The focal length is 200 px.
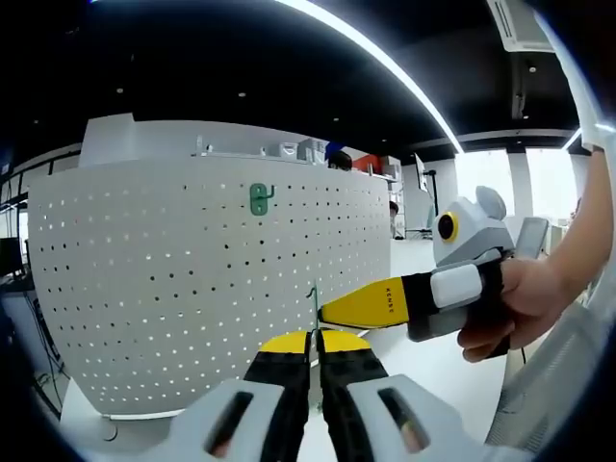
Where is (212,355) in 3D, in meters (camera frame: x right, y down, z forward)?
(-0.138, 0.169, 0.227)

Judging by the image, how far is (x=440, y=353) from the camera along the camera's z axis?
0.305 meters

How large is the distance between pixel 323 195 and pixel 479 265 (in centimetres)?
27.8

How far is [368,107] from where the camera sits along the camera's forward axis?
9.028ft

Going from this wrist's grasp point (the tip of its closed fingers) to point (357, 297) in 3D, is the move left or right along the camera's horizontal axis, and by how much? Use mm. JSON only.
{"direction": "right", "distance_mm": 29}

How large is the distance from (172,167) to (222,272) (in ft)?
0.483

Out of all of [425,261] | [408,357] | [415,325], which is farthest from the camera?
[425,261]

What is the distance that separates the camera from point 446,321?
0.322ft

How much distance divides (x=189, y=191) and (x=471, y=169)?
6.000 m

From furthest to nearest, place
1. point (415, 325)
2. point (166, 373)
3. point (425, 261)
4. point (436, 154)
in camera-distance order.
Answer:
point (436, 154)
point (425, 261)
point (166, 373)
point (415, 325)

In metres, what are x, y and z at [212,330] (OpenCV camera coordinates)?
(-0.132, 0.128, 0.230)

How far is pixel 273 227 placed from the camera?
0.945 feet

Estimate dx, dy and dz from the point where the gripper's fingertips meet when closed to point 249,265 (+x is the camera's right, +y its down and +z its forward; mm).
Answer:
(-79, -10, 142)

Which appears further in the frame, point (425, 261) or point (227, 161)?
point (425, 261)

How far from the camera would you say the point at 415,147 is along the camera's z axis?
4208 millimetres

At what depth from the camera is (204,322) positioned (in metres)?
0.224

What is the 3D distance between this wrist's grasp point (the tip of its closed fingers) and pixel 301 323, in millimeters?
225

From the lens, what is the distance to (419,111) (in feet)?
9.117

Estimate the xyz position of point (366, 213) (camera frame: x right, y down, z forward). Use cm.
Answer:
(12.0, -4.8, 42.6)

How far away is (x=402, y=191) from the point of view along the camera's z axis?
4.663 m

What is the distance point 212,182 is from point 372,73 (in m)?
2.829

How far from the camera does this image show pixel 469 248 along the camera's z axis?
0.129 metres

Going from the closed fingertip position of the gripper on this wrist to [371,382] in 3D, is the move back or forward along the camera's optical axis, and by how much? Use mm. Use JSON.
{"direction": "back", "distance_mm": 68}

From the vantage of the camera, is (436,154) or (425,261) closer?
(425,261)

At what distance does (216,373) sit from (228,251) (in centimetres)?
18.9

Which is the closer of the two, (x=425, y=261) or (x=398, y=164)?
(x=425, y=261)

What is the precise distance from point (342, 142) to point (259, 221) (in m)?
4.124
